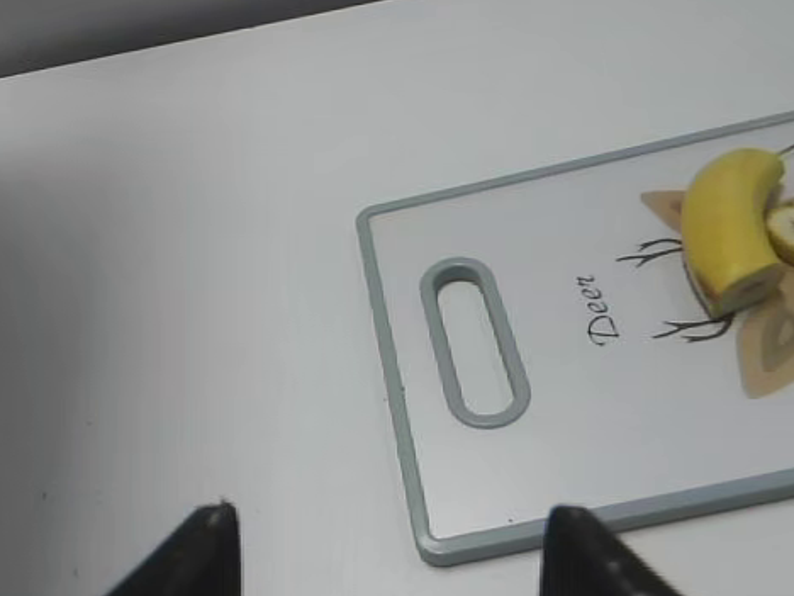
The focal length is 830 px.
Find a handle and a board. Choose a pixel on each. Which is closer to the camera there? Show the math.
Handle: at (458, 269), depth ≈ 43.7 cm
Board: at (631, 406), depth ≈ 36.9 cm
Compare the depths: 36.9 < 43.7
Answer: board
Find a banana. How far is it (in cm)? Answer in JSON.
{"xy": [733, 265], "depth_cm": 37.4}
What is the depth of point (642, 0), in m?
0.567
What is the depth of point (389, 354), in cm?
40.8
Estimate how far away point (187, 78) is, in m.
0.599
